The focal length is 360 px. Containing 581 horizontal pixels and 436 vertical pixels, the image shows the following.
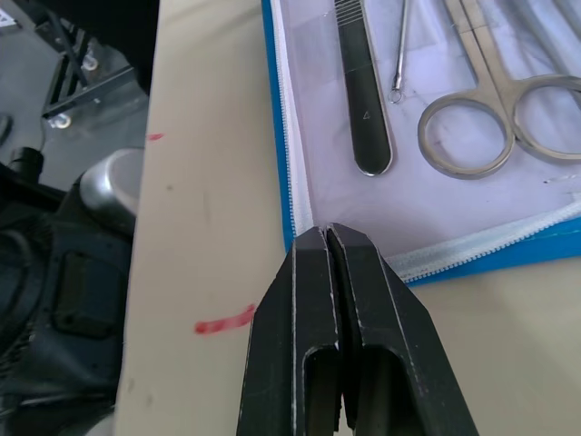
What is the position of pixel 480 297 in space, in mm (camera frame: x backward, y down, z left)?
(-85, 20, -46)

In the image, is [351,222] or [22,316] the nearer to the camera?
[351,222]

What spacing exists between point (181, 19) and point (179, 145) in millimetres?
103

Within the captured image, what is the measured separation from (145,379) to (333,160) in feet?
0.299

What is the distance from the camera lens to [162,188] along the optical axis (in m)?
0.146

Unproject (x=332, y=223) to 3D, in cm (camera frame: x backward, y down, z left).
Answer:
(-9.6, 0.3, -1.1)

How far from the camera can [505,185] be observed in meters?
0.093

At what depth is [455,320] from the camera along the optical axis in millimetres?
85

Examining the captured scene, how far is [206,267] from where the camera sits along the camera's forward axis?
120 mm

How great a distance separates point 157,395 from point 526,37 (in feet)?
0.520

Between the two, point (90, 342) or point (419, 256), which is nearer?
point (419, 256)

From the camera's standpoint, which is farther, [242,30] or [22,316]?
[22,316]

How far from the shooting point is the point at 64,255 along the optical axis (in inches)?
10.26

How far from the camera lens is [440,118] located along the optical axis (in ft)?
0.357

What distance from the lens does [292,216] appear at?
0.360ft

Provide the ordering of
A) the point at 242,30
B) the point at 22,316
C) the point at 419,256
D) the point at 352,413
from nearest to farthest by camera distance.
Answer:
the point at 352,413
the point at 419,256
the point at 242,30
the point at 22,316

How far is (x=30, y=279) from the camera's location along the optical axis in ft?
0.797

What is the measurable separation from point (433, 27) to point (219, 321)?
4.86 inches

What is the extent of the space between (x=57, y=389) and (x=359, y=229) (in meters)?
0.267

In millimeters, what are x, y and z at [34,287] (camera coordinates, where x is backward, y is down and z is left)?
(-242, 51, 178)

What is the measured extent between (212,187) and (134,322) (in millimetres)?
55

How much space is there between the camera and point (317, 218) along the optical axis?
4.28 inches

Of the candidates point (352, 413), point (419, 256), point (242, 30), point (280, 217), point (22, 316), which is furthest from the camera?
point (22, 316)
